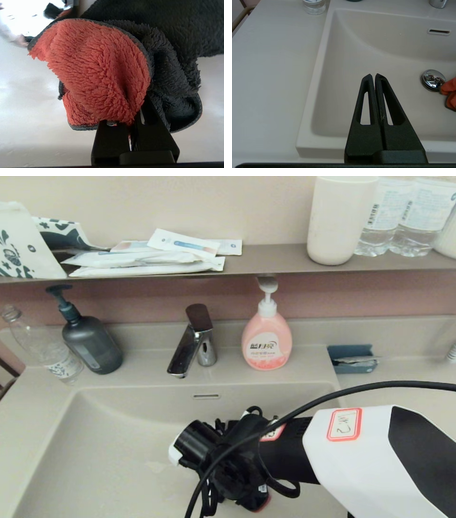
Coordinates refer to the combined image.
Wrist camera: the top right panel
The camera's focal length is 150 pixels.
**For the chrome drain plug at [432, 78], is its width over 2 cm? Write 1 for yes and 0 for no.**
1

**For the beige sink basin at [373, 53] and the beige counter at [269, 70], which is farther from the camera?**
beige sink basin

